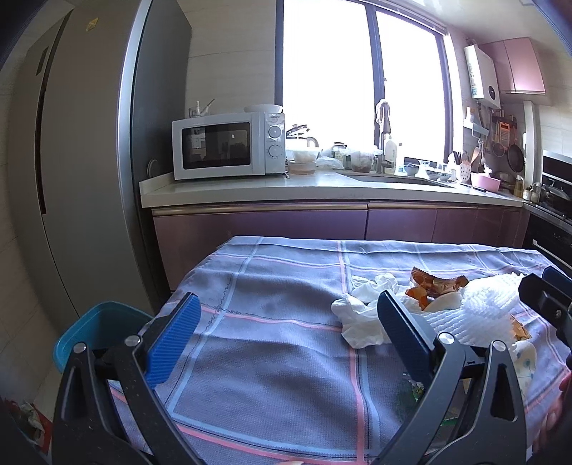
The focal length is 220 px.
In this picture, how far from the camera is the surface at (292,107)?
1130 mm
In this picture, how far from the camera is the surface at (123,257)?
551 mm
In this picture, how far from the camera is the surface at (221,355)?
189 mm
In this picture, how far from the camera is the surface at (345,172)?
1105 mm
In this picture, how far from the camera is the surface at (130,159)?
527 mm
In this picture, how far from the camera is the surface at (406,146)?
1299 mm
